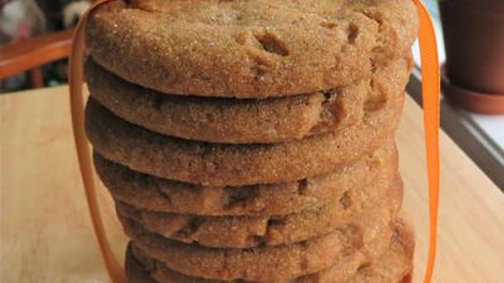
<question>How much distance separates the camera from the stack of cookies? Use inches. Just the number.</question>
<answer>10.2</answer>
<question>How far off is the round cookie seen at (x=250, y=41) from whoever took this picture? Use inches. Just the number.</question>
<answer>10.1</answer>
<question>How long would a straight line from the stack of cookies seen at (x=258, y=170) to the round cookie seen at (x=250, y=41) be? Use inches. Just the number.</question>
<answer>1.3</answer>
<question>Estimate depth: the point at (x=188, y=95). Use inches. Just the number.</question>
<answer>10.2</answer>
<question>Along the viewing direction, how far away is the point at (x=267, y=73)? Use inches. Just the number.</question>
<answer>9.9</answer>
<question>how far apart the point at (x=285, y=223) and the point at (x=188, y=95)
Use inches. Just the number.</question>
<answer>1.7</answer>
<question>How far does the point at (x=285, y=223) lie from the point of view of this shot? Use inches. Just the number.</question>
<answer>10.7</answer>
